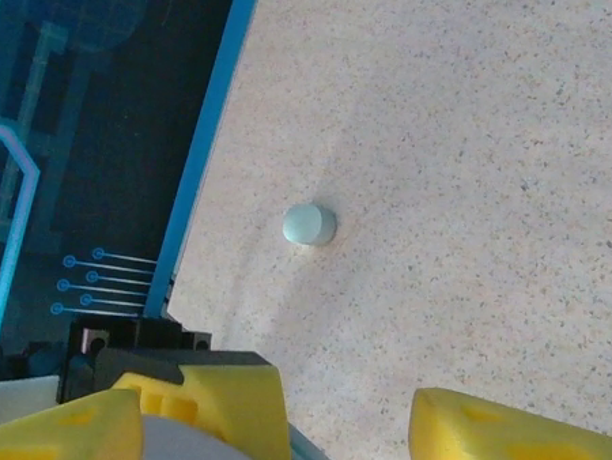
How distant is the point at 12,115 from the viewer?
657 millimetres

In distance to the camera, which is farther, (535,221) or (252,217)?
(252,217)

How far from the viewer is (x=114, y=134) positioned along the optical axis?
74.6cm

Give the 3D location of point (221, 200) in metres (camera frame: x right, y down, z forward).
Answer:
(-0.115, -0.039, 0.712)

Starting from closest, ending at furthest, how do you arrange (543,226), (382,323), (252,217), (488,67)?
(543,226)
(488,67)
(382,323)
(252,217)

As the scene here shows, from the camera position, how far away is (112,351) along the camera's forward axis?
17.4cm

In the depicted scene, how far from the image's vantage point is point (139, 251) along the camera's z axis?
2.680ft

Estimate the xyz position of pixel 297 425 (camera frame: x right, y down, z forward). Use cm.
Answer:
(-1.0, 19.4, 53.4)

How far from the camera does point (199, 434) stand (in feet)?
0.458

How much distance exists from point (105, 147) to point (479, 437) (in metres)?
0.753

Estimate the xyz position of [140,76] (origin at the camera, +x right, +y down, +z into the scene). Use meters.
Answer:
(-0.239, -0.221, 0.748)

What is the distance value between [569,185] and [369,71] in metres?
0.242

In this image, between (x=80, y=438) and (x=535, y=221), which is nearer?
(x=80, y=438)

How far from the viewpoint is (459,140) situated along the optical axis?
45.5cm

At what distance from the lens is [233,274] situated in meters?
0.661

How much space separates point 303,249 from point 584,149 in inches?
11.20

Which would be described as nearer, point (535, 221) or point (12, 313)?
point (535, 221)

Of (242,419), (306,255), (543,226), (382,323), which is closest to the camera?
(242,419)

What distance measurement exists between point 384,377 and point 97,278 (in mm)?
500

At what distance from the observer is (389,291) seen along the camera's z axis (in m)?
0.481

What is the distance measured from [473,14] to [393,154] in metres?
0.138

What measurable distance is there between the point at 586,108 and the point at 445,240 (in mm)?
140

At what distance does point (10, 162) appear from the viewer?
2.199ft
